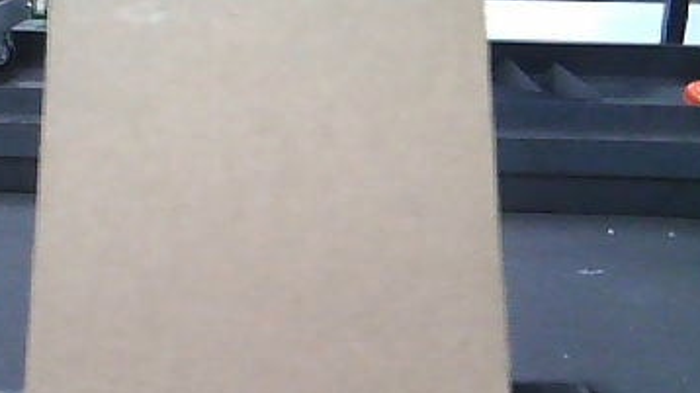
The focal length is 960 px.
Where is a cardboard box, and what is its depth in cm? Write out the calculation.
Pixel: (264, 139)
Edge pixels: (36, 217), (499, 217)
Span in the image = 499 − 36 = 463 px
Physical span ≈ 4.5 cm
Distance from the camera = focal length × physical span / span in the image = 960 × 4.5 / 463 = 9.3 cm
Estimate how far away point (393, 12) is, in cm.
9.4
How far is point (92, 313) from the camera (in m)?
0.092
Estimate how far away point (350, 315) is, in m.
0.091
